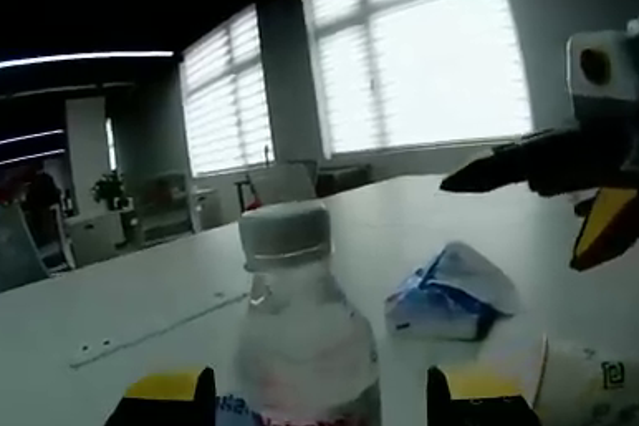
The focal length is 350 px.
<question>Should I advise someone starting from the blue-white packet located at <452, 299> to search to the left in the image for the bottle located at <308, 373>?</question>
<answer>yes</answer>
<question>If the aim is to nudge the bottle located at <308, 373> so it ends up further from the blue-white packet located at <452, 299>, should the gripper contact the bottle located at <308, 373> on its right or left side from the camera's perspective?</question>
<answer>right</answer>
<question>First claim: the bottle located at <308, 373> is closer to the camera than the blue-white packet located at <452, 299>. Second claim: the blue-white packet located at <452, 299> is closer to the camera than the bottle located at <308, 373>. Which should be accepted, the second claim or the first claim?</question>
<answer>the first claim</answer>
